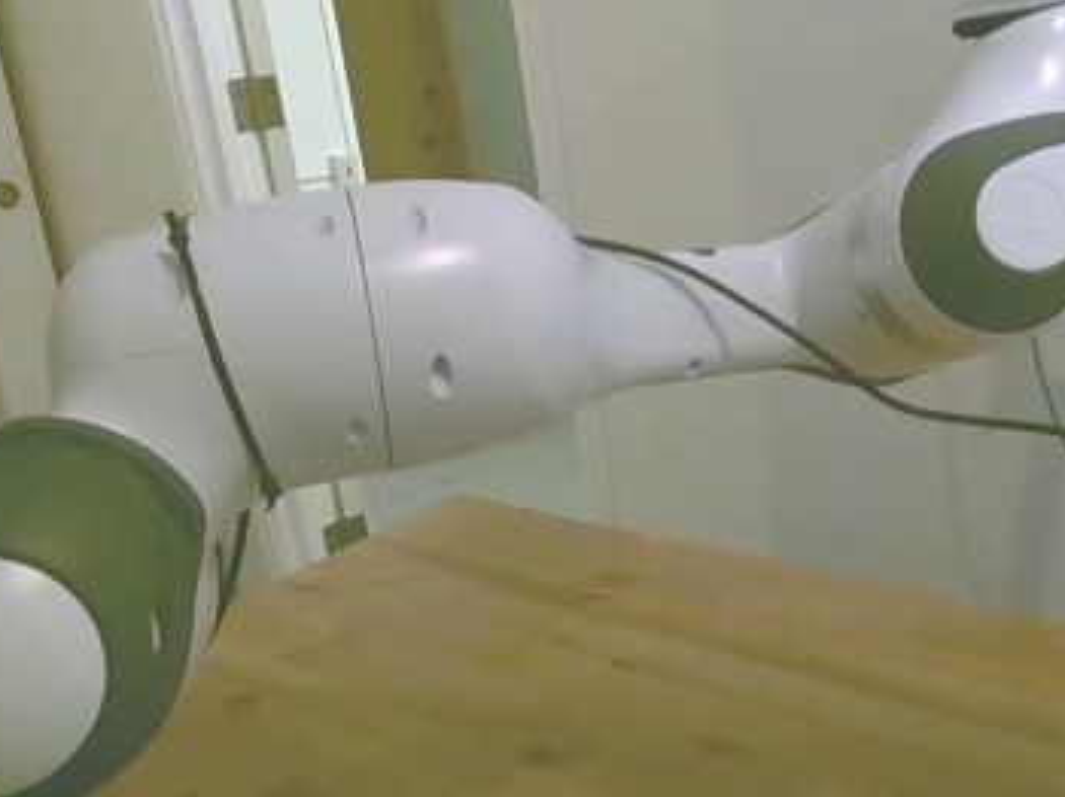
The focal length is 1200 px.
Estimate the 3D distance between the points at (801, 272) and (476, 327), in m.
0.217
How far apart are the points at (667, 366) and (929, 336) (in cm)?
12.2
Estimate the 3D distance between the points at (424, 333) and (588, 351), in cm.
7.6
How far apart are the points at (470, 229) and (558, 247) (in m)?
0.039
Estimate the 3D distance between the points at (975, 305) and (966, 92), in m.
0.104
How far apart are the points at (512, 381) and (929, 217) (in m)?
0.182
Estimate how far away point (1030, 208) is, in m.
0.480
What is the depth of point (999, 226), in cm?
47.7
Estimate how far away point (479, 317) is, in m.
0.417
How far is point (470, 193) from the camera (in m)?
0.438
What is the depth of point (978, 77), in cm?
52.6
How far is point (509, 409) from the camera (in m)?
0.437
